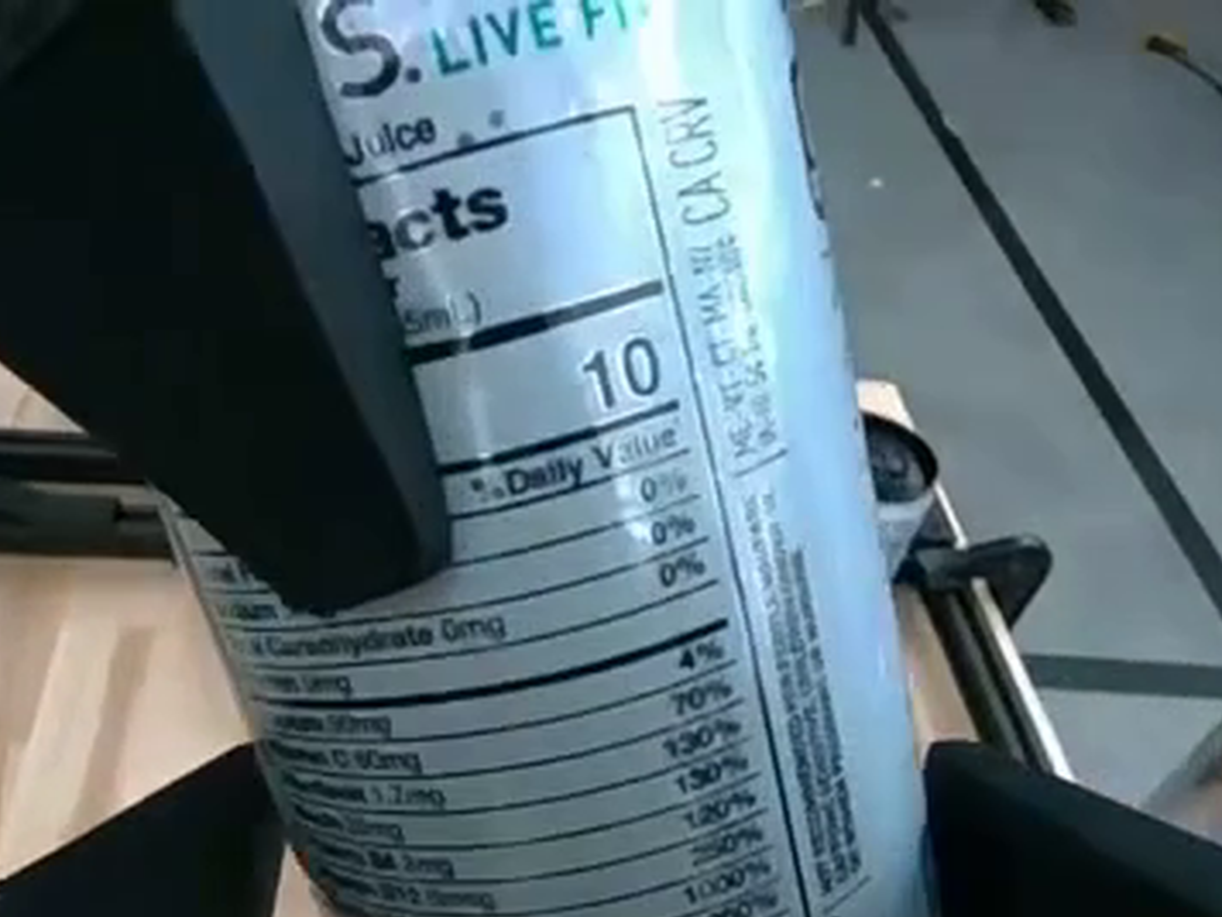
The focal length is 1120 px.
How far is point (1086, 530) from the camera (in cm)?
198.4
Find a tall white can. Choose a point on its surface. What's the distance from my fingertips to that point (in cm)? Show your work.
Where the fingertips would meet: at (628, 798), depth ≈ 10.9 cm
Tall white can: at (585, 736), depth ≈ 7.6 cm
Forward = object depth - fingertip depth = 7.6 - 10.9 = -3.3 cm
Right of the fingertips ≈ -0.6 cm
Down from the fingertips ≈ -1.0 cm
Distance = √(forward² + right² + down²) = √((-3.3)² + (-0.6)² + (-1.0)²) = 3.5 cm
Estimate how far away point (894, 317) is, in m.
2.394
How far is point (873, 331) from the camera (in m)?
2.344
